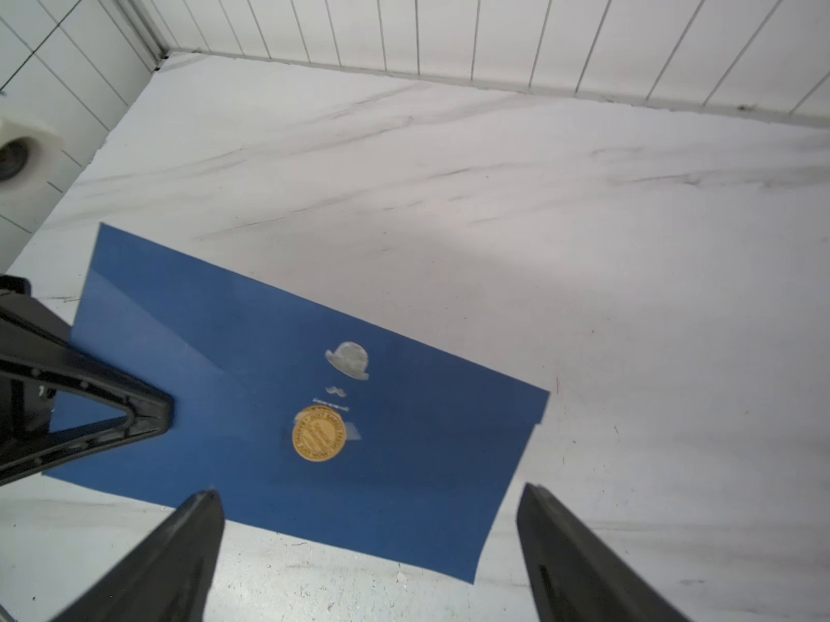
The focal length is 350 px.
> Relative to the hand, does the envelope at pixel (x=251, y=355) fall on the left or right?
left
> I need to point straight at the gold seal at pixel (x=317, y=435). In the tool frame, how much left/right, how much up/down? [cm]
left by 2.5 and down by 2.6
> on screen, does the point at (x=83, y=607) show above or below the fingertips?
below
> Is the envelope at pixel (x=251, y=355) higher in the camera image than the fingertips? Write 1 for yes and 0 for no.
1
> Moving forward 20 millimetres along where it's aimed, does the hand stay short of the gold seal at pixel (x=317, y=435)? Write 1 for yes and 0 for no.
1
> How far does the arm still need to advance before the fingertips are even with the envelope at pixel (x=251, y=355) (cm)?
6.0
